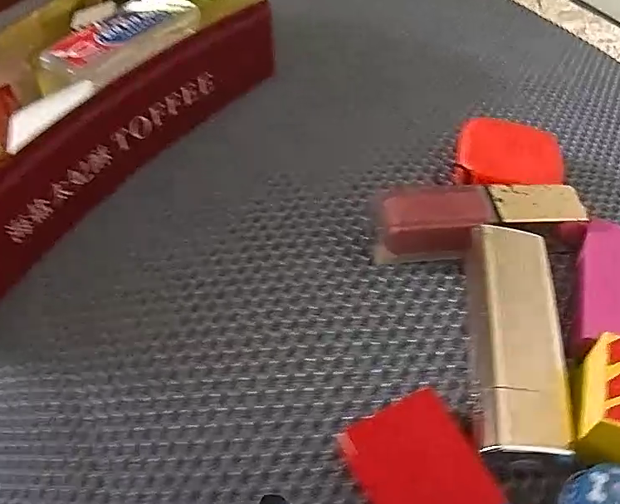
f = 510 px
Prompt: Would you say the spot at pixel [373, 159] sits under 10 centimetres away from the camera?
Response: no

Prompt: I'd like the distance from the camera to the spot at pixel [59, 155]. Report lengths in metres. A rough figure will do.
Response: The camera is 0.19 metres from the spot at pixel [59, 155].

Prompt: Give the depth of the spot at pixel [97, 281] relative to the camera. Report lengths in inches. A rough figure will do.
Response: 7 inches from the camera.

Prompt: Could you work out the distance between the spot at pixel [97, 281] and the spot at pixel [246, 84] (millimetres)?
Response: Roughly 131 millimetres.

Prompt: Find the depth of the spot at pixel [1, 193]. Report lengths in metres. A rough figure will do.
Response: About 0.17 metres.

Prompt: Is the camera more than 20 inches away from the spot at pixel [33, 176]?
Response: no

